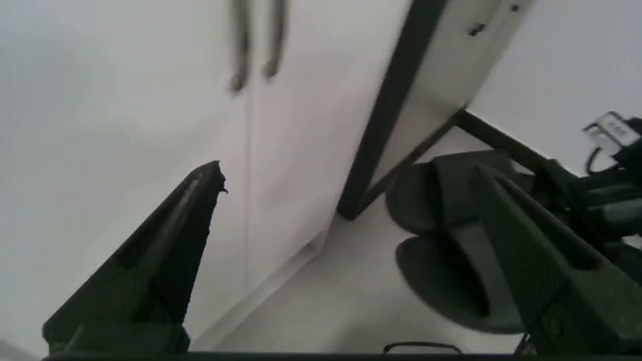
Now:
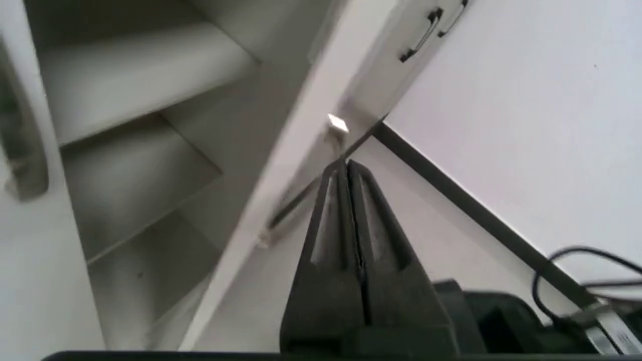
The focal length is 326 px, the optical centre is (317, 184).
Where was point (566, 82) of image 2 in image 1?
out of view
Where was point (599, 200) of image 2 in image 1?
out of view
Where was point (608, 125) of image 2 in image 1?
out of view
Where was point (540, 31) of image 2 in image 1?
out of view
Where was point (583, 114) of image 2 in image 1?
out of view
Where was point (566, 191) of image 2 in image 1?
out of view
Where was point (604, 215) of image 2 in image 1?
out of view
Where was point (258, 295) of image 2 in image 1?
[356, 258]
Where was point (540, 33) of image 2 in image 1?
out of view
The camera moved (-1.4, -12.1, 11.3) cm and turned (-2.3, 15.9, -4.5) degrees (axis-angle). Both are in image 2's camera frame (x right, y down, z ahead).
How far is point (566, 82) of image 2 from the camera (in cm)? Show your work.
Match in image 1: out of view, so can't triangulate
Estimated depth: about 90.5 cm
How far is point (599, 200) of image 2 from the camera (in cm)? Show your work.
Match in image 1: out of view, so can't triangulate
Estimated depth: about 101.2 cm
